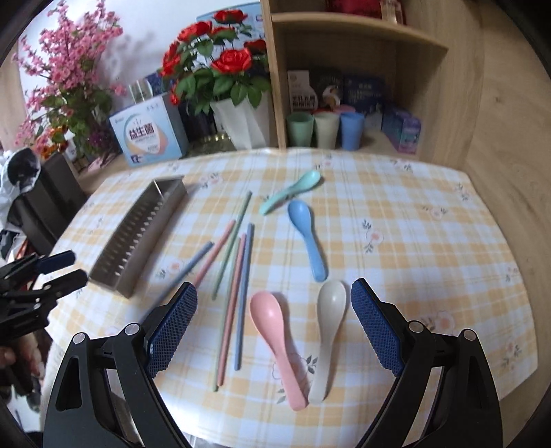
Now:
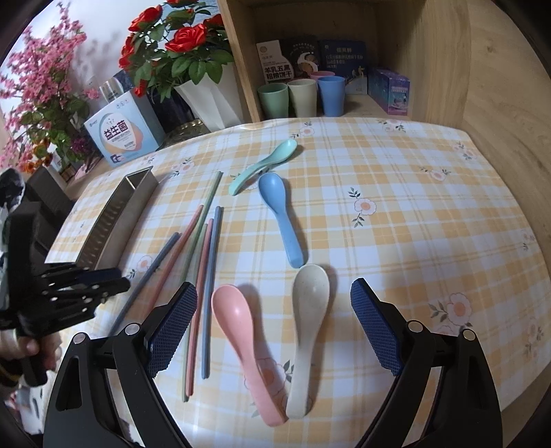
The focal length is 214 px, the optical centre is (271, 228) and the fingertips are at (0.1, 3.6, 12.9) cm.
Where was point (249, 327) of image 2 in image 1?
[281, 327]
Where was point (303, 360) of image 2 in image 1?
[324, 355]
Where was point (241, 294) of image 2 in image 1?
[276, 300]
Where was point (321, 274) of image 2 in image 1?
[340, 288]
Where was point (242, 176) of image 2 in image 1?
[272, 200]
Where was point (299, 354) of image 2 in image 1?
[321, 350]
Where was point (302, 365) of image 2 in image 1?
[323, 359]
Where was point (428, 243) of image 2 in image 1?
[423, 270]
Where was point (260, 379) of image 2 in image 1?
[290, 369]
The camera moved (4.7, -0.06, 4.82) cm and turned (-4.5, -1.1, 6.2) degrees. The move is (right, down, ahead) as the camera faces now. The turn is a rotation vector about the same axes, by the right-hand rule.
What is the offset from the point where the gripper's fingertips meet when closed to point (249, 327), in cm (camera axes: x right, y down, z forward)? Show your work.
Same point in image 1: (281, 327)
Lens distortion: too large to triangulate
Depth: about 18.8 cm
Right of the camera: about -2.1 cm
Down from the camera: about 9.4 cm
Offset = (right, down, depth) - fingertips = (-2.1, 9.4, 18.8) - (0.1, 3.6, 12.9) = (-2.2, 5.8, 5.9) cm
Between the fingers? no
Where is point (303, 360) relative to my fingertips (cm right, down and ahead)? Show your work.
Same point in image 1: (324, 355)
Lens distortion: too large to triangulate
Depth: about 16.0 cm
Right of the camera: about 2.7 cm
Down from the camera: about 11.5 cm
Offset = (right, down, depth) - fingertips = (2.7, 11.5, 16.0) - (0.1, 3.6, 12.9) = (2.6, 7.9, 3.1) cm
Between the fingers? no
